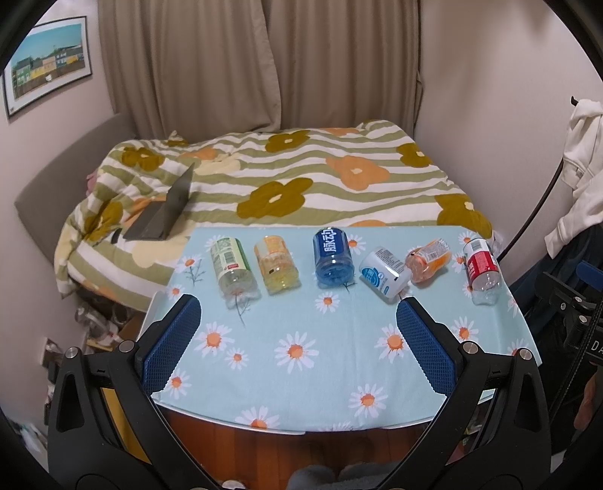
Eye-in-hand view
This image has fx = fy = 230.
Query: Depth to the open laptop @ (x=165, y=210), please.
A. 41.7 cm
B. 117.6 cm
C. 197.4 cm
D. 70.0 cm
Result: D.
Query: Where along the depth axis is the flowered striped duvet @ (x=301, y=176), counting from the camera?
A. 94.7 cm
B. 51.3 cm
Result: A.
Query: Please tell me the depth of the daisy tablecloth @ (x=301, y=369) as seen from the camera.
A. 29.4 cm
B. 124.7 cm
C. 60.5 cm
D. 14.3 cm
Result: A.
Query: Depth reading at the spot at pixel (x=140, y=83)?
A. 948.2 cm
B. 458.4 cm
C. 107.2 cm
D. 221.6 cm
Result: C.
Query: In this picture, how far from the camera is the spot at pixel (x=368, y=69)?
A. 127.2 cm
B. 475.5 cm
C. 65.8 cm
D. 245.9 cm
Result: A.
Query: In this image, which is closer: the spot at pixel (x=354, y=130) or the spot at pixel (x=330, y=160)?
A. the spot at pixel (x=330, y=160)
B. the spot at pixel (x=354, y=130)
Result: A.
